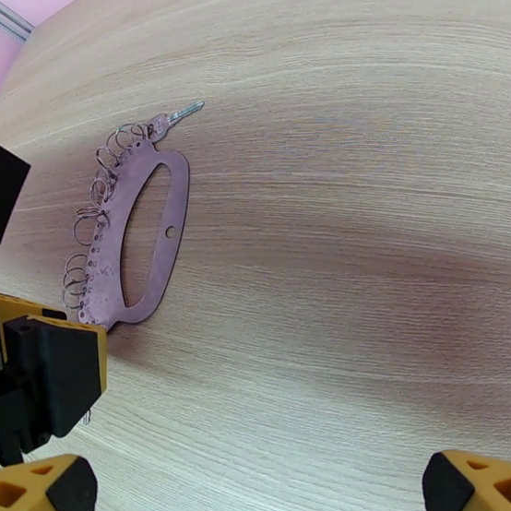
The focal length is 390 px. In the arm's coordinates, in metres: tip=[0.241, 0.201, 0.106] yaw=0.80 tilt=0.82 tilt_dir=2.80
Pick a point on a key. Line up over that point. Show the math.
Key: at (160, 124)
Going straight down, the gripper lands at: (340, 436)
Offset right in the picture ≈ -0.121 m
Offset up in the picture ≈ 0.217 m
Picture right, in the arm's axes = (cos(yaw), sin(yaw)) = (cos(0.80), sin(0.80)) = (0.697, 0.717)
Picture up, in the arm's axes = (-sin(yaw), cos(yaw)) = (-0.717, 0.697)
Move = offset right × picture right + offset up × picture up = -0.121 × (0.697, 0.717) + 0.217 × (-0.717, 0.697) = (-0.240, 0.064) m
Goal = tip + move = (0.241, 0.201) + (-0.240, 0.064) = (0.001, 0.265) m
Length of the move = √((-0.240)² + 0.064²) = 0.248 m
Lined up to begin with (within 0.02 m)? 0.248 ≥ 0.02, so no
